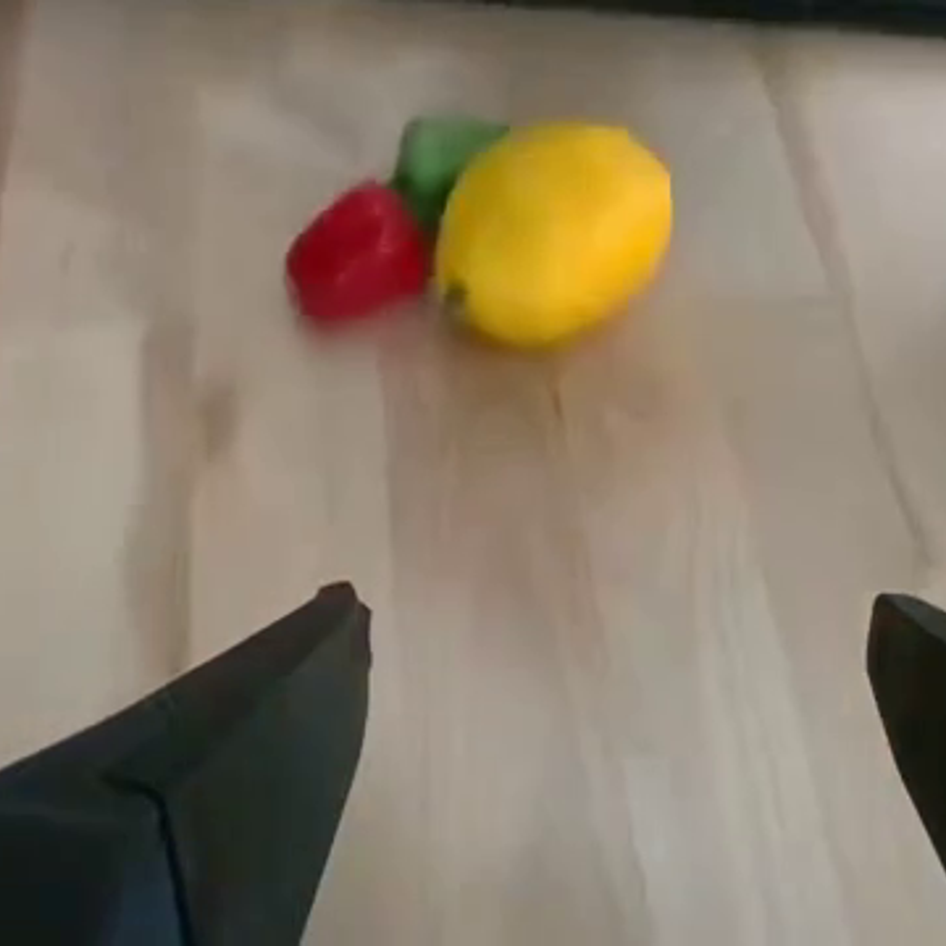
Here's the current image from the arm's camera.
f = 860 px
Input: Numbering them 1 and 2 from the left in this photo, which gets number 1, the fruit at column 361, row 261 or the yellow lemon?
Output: The fruit
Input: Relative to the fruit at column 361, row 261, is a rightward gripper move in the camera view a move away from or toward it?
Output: Away from
